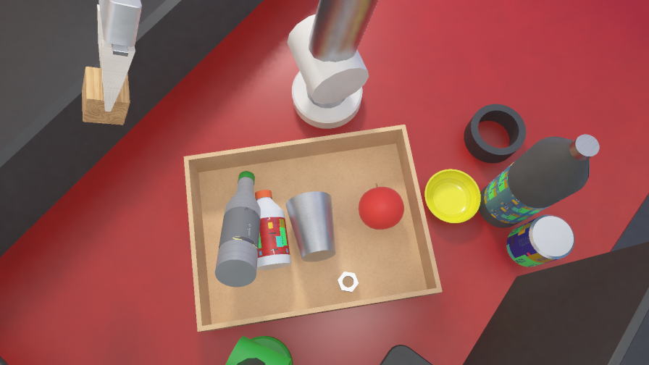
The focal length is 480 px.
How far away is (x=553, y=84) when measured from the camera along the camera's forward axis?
3.228ft

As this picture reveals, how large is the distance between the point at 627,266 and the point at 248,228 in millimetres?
496

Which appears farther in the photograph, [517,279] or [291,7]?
[291,7]

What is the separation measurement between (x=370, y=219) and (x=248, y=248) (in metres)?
0.228

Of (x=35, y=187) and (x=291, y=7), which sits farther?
(x=291, y=7)

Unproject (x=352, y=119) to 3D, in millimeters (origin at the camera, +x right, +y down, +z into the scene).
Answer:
(55, -124, 960)

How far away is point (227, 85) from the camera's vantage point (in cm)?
98.0

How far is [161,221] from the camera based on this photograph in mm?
900

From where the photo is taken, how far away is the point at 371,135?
882 millimetres

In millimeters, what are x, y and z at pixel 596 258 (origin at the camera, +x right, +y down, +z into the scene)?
(294, 82, 523)

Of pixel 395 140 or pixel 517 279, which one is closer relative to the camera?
pixel 517 279

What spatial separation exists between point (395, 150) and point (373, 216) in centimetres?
17.1

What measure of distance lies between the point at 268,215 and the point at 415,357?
1.142 ft

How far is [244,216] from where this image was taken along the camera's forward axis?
0.761m

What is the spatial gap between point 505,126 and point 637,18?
1.309 ft

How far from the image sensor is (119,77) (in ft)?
2.033

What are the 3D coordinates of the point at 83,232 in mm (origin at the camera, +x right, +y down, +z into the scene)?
(-444, 92, 894)

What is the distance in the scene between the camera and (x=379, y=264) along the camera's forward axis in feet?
2.872

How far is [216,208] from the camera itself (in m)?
0.904

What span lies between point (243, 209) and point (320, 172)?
20.4 cm

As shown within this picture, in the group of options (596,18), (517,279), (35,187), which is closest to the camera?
(517,279)

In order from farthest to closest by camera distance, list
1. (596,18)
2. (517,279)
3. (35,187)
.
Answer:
(596,18) > (35,187) > (517,279)

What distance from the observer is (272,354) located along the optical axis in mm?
716
